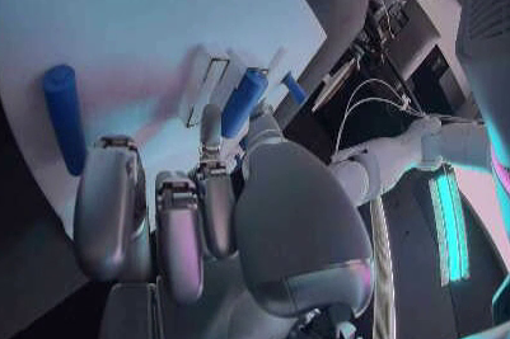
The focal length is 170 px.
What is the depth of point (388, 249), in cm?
185.7
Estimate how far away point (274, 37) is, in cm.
16.0
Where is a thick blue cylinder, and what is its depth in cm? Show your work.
Location: (253, 84)
Edges: (231, 97), (251, 110)
Apparent size = √((251 − 231)² + (110 − 97)²) = 24 px
True size ≈ 2.0 cm
Depth = focal length × true size / apparent size = 170 × 2.0 / 24 = 14.2 cm
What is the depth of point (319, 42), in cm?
28.0
